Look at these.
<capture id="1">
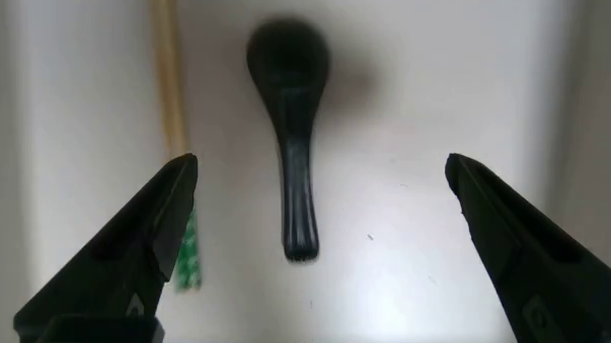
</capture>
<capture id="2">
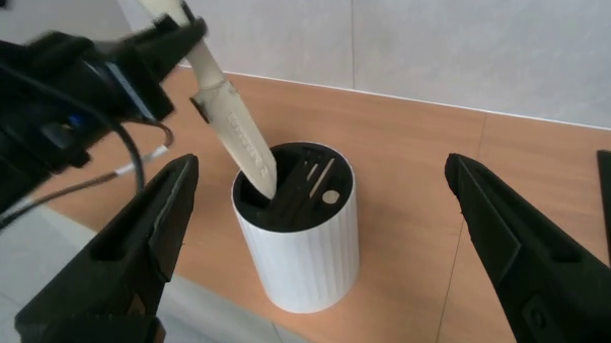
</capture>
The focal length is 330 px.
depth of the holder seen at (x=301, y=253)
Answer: Roughly 14.5 in.
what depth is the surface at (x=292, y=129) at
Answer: That's 31.6 in.
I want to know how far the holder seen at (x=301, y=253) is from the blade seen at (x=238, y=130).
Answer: My estimate is 6.0 in.
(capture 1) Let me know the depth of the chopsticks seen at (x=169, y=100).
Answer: It's roughly 7.8 in from the lens.
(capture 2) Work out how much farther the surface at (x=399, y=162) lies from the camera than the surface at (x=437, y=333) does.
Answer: The surface at (x=399, y=162) sits 9.6 in further back.
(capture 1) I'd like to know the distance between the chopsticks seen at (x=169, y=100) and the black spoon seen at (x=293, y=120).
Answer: Straight line: 3.0 in.
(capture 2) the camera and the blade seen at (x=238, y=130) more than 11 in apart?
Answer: yes
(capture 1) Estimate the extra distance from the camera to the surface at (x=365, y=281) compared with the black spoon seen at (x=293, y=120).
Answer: The surface at (x=365, y=281) sits 1.1 in further back.
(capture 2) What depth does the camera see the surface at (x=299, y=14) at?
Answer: Its depth is about 31.4 in.
